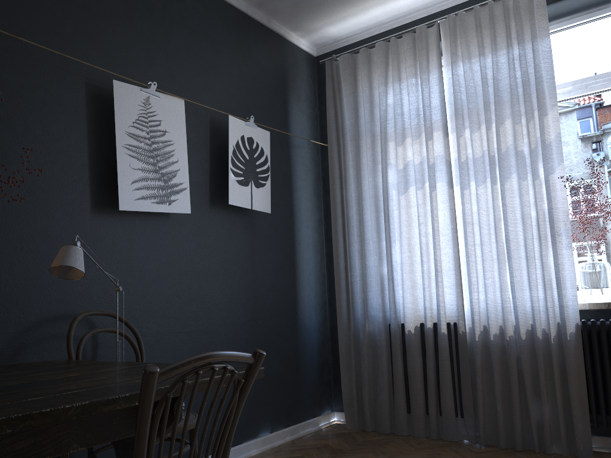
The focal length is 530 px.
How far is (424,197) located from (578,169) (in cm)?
98

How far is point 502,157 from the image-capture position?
3249 mm

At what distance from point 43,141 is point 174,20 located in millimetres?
1204

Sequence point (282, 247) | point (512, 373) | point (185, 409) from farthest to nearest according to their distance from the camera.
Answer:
point (282, 247)
point (512, 373)
point (185, 409)

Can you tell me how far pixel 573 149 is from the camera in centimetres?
342

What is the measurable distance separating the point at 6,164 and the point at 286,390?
2.24 meters

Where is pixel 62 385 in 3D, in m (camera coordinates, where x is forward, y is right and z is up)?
(1.37, -0.63, -0.38)

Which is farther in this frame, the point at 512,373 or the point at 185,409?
the point at 512,373

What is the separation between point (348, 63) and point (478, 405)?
2.57m

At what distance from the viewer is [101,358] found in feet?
8.26

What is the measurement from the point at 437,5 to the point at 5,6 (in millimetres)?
2770

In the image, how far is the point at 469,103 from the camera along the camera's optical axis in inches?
134

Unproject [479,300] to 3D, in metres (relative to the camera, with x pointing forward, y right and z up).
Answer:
(3.30, 1.08, -0.40)

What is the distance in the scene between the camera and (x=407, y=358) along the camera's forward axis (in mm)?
3549

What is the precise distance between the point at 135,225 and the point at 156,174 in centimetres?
29

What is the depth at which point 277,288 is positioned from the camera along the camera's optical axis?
3.67 m

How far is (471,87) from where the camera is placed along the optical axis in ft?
11.1

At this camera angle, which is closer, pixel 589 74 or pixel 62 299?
pixel 62 299

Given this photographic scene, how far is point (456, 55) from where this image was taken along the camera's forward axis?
3.49 meters

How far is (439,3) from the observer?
3777 mm

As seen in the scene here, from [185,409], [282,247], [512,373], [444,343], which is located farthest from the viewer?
[282,247]

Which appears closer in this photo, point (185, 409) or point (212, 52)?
point (185, 409)

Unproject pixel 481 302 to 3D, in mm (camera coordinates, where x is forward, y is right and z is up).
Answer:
(3301, 1096, -403)
